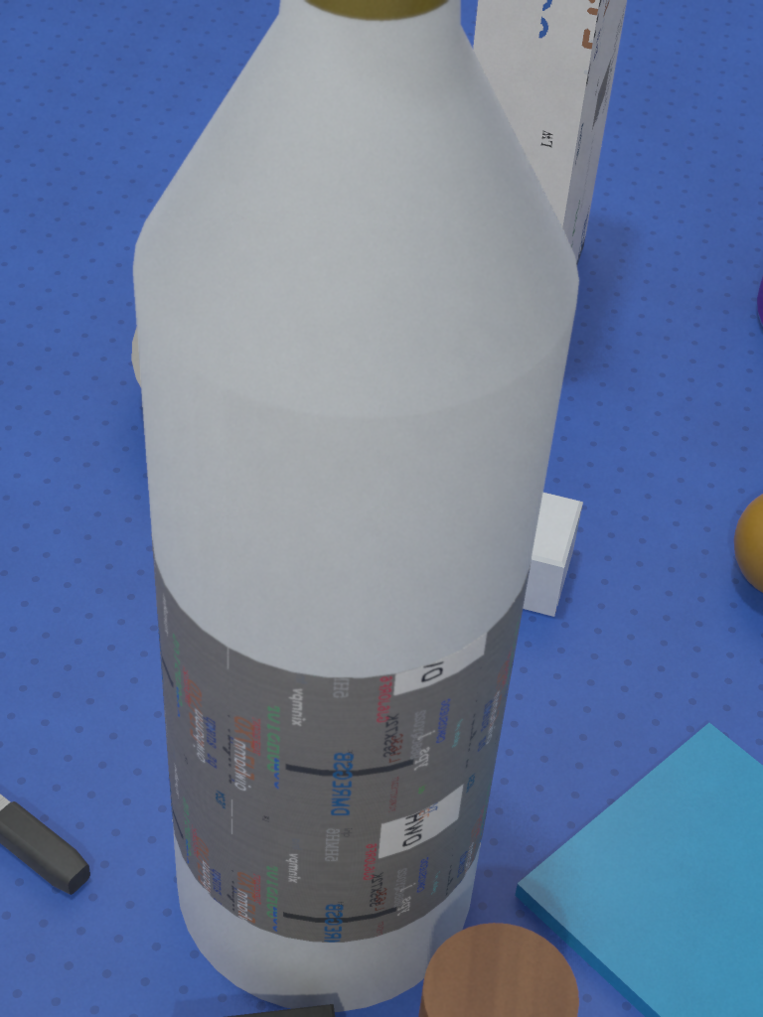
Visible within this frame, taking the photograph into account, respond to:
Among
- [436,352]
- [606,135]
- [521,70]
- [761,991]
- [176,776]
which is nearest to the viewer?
[436,352]

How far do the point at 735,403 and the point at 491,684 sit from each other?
296mm

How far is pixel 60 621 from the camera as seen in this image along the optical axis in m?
0.564

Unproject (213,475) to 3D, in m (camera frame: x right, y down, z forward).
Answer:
(-0.033, -0.006, 0.328)

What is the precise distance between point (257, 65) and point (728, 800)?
308mm

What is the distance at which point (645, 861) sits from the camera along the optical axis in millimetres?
504

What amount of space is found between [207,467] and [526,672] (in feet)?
0.832

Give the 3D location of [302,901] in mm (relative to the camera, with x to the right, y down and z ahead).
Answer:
(-20, 100, 430)

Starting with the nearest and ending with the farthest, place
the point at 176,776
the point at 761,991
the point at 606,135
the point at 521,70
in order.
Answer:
the point at 176,776, the point at 761,991, the point at 521,70, the point at 606,135

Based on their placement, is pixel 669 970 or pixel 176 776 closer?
pixel 176 776

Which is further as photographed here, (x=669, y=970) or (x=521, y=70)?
(x=521, y=70)

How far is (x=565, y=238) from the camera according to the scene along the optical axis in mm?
334

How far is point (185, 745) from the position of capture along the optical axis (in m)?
0.412

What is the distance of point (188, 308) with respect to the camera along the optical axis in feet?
1.016

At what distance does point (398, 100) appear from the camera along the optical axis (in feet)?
0.939

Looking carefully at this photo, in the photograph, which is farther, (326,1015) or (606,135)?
(606,135)

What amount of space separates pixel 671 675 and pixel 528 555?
20.4 centimetres

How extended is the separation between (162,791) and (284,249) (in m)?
0.266

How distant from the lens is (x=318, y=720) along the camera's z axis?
372 millimetres

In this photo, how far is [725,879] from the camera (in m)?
0.502

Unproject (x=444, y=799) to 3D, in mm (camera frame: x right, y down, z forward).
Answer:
(15, 71, 411)

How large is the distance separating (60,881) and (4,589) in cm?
12.1

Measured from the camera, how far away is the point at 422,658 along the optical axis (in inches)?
14.23
